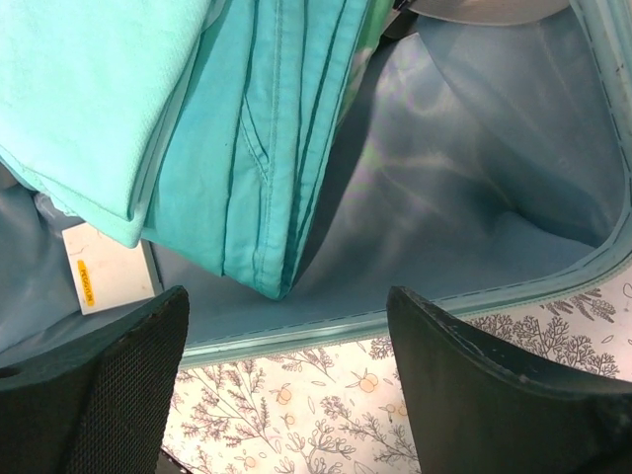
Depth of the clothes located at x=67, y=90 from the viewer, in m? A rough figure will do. about 0.21 metres
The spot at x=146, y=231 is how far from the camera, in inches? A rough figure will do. about 10 inches
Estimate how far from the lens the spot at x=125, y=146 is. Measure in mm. about 194 millimetres
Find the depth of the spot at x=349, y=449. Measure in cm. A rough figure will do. about 32 centimetres
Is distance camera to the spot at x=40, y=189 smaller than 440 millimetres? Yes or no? yes
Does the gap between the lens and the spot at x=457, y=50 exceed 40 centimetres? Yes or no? no
